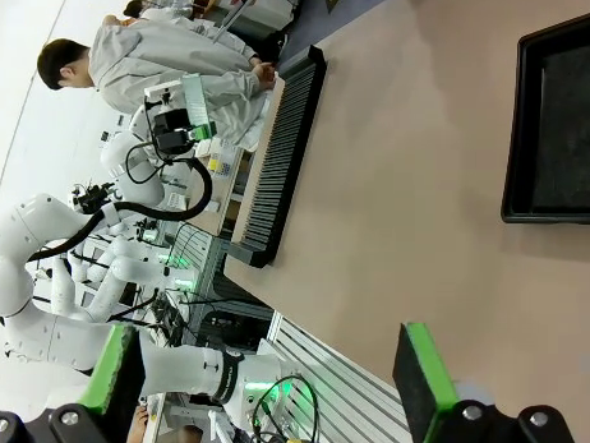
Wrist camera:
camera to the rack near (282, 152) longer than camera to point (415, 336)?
Yep
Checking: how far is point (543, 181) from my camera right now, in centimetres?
Depth: 37.5 centimetres.
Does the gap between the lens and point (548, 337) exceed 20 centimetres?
Yep
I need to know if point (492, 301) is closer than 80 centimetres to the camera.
Yep
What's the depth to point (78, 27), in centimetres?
Close to 442.6 centimetres.
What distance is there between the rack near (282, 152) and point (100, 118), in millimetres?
Best guess: 4372 millimetres.
